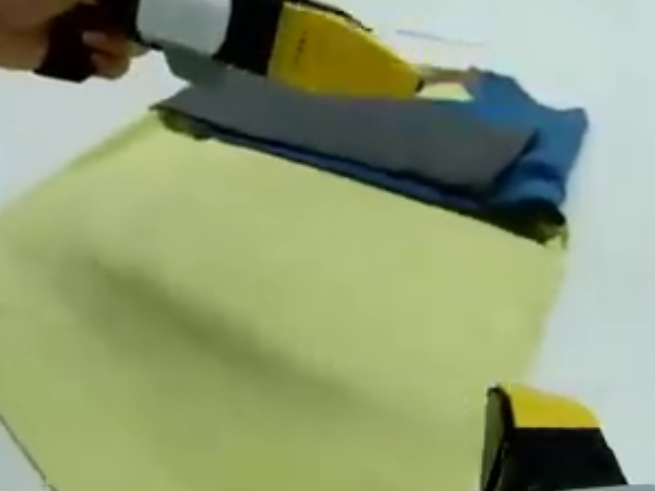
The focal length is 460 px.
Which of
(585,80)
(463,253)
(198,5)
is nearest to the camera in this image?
(198,5)

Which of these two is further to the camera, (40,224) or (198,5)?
(40,224)

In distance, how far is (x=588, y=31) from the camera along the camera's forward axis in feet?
1.567

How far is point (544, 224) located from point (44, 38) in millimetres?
286

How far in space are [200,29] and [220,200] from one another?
165 millimetres

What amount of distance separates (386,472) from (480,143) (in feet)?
0.720

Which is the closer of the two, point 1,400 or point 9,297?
point 1,400

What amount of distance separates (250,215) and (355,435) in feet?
0.496

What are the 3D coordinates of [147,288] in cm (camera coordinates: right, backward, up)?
(-9.7, -24.1, -2.5)

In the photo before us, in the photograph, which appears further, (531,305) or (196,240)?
(196,240)

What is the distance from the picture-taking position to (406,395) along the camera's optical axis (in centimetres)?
19.2

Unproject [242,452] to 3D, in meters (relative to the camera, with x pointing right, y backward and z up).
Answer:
(-0.030, -0.175, -0.086)

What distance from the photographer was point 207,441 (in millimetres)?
178

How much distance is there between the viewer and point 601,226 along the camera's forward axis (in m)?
0.253

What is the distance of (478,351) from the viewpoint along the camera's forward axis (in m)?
0.204

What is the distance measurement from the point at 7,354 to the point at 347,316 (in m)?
0.180

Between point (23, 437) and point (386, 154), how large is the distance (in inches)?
10.61

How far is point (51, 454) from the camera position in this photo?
16.7 cm

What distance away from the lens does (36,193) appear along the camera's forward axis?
0.310 metres

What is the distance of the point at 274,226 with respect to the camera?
272mm

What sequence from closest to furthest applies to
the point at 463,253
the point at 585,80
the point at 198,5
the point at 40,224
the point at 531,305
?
the point at 198,5 → the point at 531,305 → the point at 463,253 → the point at 40,224 → the point at 585,80

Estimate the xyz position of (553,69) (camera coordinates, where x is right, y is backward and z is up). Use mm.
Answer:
(236, -405, 160)

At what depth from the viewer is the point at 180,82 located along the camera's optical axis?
0.443 meters
